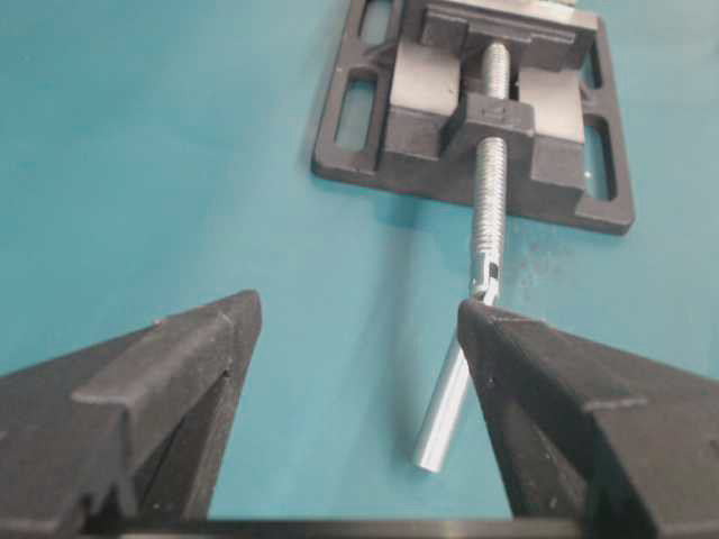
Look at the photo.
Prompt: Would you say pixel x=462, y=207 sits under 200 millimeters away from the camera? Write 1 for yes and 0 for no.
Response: 0

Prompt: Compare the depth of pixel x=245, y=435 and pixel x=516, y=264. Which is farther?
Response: pixel x=516, y=264

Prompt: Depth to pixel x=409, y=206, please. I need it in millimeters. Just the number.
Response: 358

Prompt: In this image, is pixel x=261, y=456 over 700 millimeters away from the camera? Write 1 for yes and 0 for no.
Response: 0

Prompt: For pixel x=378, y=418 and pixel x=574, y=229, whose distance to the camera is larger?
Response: pixel x=574, y=229

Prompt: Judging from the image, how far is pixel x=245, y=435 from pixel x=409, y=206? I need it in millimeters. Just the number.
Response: 143

